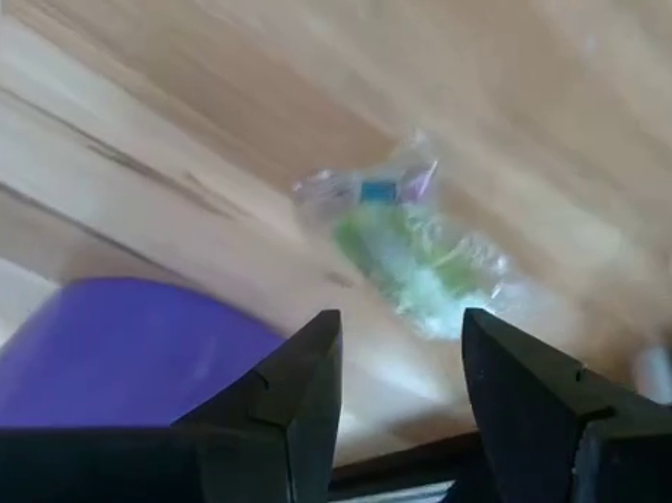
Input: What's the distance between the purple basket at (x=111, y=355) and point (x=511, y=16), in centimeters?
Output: roughly 14cm
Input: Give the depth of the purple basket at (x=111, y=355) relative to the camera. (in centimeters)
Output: roughly 14cm
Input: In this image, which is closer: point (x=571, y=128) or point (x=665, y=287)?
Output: point (x=571, y=128)
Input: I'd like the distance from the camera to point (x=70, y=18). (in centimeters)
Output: roughly 9cm
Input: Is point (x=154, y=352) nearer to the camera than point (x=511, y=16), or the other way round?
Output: point (x=511, y=16)
